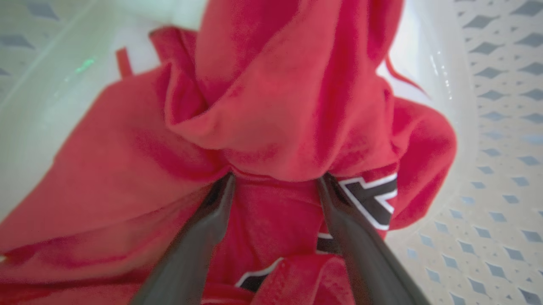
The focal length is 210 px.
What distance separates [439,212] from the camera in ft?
0.672

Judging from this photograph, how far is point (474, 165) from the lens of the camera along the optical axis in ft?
0.611

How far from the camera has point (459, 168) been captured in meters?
0.188

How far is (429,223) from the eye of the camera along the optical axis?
0.207m

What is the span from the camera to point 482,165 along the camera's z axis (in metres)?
0.183

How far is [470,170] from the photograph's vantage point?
18.9cm

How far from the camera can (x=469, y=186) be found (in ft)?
0.632
